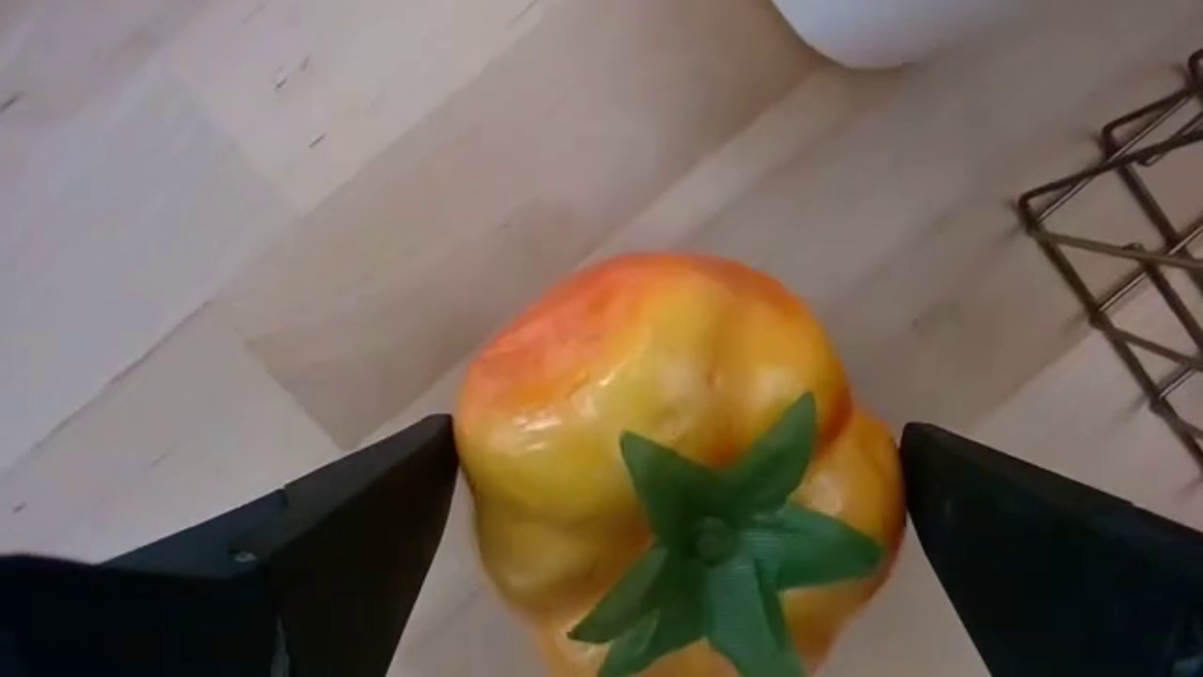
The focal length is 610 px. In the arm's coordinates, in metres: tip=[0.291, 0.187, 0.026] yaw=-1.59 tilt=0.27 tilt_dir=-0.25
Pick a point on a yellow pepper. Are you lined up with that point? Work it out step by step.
Yellow pepper: pixel (666, 356)
Spot straight below the gripper: (663, 451)
Error right in the picture ~ -0.003 m
Error up in the picture ~ 0.019 m
Picture right, in the arm's axes = (cos(yaw), sin(yaw)) = (cos(-1.59), sin(-1.59)) = (-0.019, -1.000)
Picture up, in the arm's axes = (-sin(yaw), cos(yaw)) = (1.000, -0.019)
Move = error right * picture right + error up * picture up = -0.003 * (-0.019, -1.000) + 0.019 * (1.000, -0.019) = (0.019, 0.003) m
Goal = tip + move = (0.291, 0.187) + (0.019, 0.003) = (0.310, 0.190) m
Distance to move = sqrt(0.019**2 + 0.003**2) = 0.019 m
Lined up (within 0.02 m)? 0.019 < 0.02, so yes
